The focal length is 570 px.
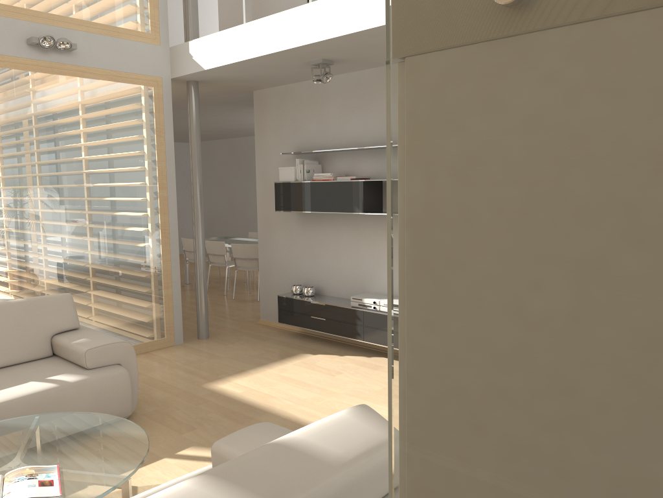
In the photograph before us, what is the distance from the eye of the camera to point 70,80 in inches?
197

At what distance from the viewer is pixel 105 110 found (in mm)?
5258

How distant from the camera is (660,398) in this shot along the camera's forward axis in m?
0.29

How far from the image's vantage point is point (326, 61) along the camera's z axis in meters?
4.98

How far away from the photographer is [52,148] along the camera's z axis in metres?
4.93

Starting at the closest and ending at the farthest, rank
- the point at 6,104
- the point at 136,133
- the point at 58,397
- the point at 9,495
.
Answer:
the point at 9,495 < the point at 58,397 < the point at 6,104 < the point at 136,133

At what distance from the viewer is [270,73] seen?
5562mm

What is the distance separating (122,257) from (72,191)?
2.51 feet

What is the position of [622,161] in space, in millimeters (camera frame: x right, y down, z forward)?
(147, -44, 290)

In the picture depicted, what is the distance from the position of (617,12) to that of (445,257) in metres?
0.16

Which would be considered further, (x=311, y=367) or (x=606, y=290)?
(x=311, y=367)

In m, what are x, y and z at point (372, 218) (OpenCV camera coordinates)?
(0.40, -0.29, 5.56)

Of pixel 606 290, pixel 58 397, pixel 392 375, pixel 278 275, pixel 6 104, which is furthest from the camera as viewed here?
pixel 278 275

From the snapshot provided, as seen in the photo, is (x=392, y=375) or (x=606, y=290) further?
(x=392, y=375)

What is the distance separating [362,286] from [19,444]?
3475 mm

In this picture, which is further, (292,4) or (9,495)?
(292,4)

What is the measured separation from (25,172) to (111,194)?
77 cm

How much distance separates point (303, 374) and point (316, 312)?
0.93m

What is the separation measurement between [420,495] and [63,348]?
13.6 feet

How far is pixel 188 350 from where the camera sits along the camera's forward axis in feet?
18.9

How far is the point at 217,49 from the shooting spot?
5187 millimetres

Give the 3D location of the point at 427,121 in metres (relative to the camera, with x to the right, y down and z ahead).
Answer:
(0.06, -0.08, 0.36)

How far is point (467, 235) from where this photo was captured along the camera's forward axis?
1.16 ft
